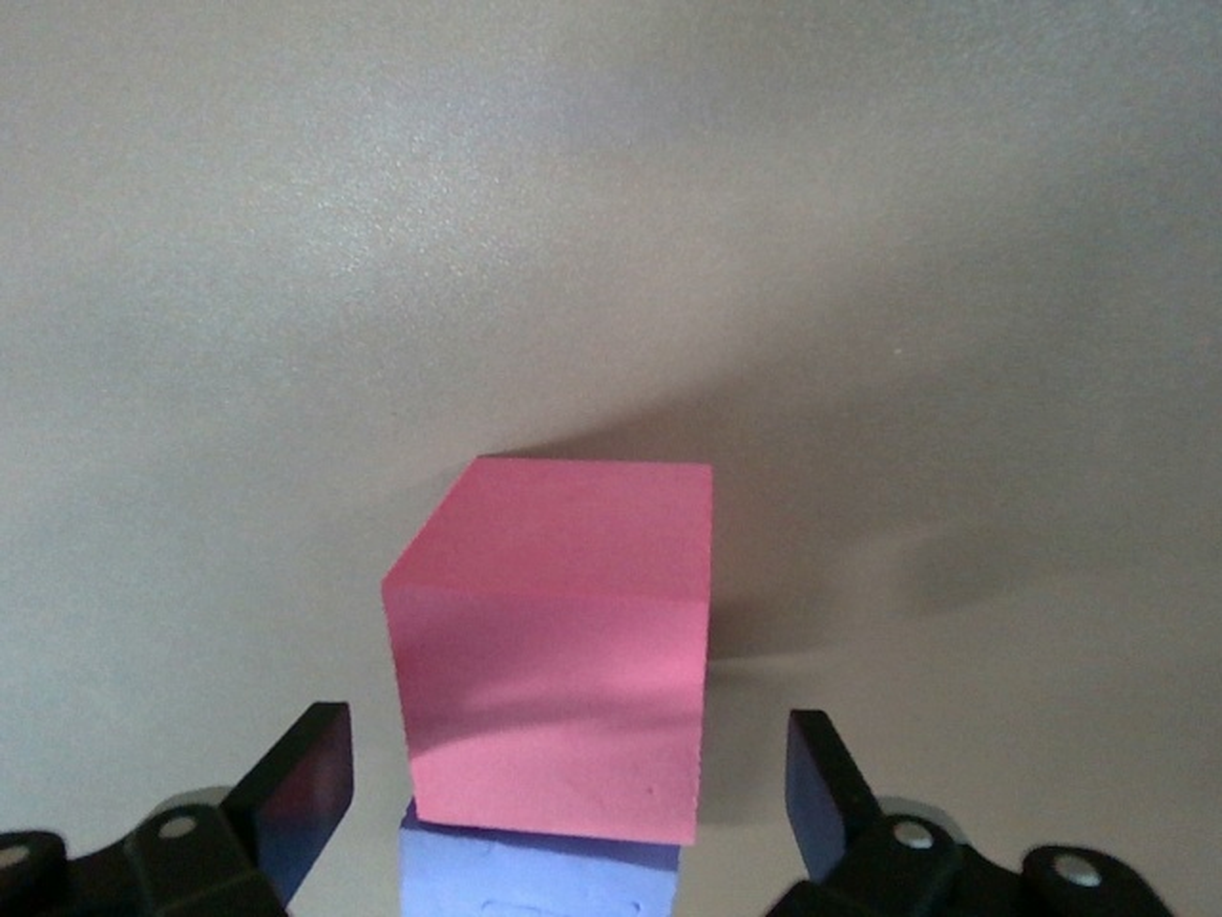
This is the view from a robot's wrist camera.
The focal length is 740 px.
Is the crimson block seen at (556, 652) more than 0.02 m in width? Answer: Yes.
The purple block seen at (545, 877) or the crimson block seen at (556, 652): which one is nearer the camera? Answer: The crimson block.
